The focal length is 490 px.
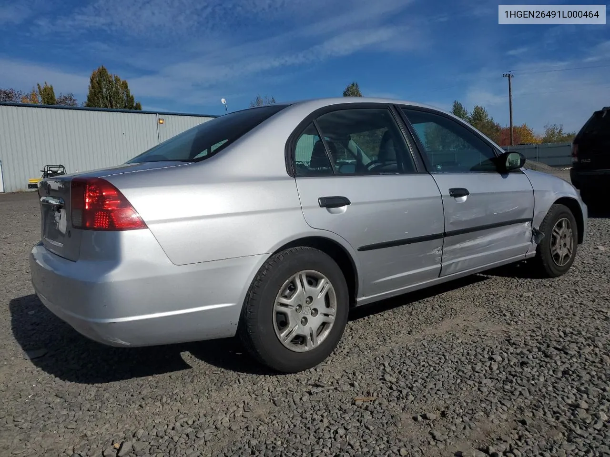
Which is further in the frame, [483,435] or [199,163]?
[199,163]

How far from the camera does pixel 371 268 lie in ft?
10.1

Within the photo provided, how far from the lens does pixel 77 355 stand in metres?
3.17

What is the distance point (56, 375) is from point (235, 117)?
6.41 feet

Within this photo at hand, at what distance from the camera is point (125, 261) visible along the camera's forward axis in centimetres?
225

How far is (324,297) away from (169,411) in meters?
1.02

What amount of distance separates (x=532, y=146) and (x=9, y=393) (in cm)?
4286

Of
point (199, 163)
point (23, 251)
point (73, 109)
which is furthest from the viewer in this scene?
point (73, 109)

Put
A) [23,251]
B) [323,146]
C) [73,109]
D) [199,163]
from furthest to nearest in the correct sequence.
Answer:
1. [73,109]
2. [23,251]
3. [323,146]
4. [199,163]

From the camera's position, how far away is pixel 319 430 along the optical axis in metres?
2.22

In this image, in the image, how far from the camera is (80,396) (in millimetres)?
2637

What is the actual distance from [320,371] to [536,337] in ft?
4.74

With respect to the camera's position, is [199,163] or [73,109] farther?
[73,109]

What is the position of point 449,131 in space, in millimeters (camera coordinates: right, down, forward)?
(1157, -782, 3943)

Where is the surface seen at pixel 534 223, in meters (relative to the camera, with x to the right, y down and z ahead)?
(2.00, -0.04, 4.27)

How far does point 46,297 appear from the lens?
2707 millimetres

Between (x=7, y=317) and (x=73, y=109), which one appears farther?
(x=73, y=109)

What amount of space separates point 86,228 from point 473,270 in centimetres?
278

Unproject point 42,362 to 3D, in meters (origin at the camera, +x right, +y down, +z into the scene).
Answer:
(-1.65, 0.84, 3.08)

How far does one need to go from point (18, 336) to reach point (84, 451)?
1764mm

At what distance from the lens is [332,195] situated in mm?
2869

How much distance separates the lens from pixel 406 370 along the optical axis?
277 cm

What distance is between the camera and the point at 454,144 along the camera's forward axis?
3.93 m
